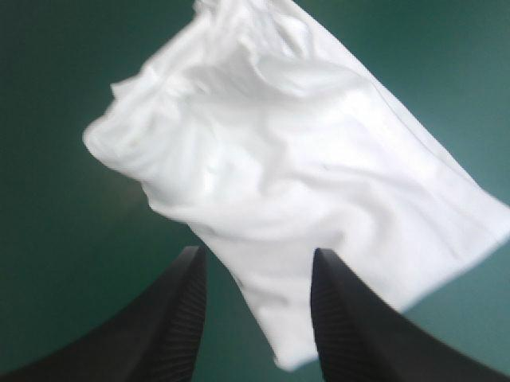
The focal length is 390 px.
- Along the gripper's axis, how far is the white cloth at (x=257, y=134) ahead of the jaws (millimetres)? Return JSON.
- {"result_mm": 184}
